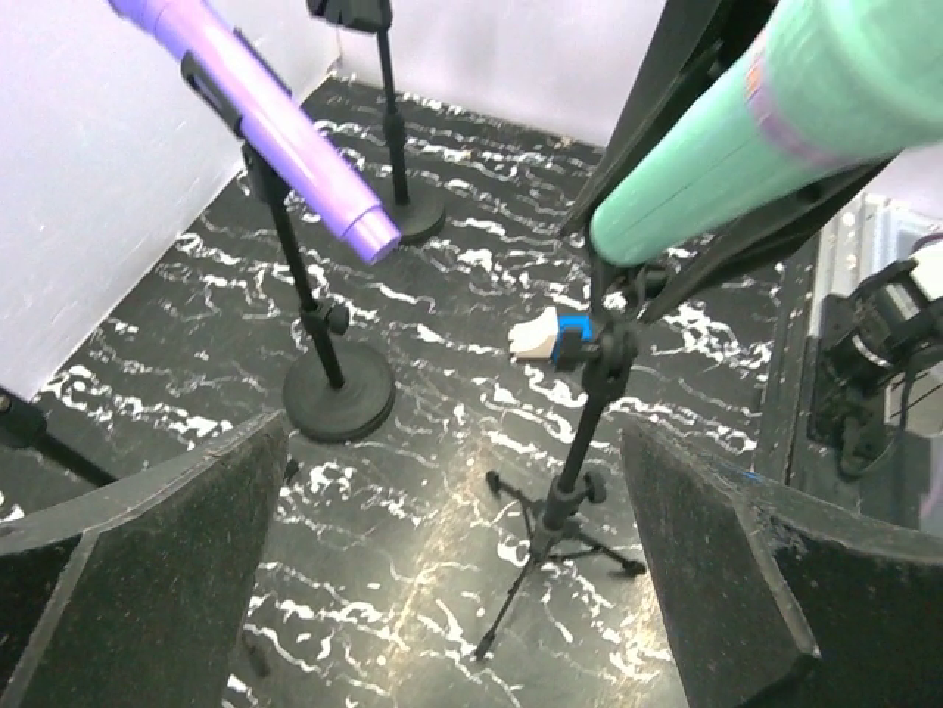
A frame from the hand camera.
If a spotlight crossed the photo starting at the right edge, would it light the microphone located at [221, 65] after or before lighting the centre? after
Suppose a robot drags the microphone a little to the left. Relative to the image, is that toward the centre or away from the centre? away from the centre
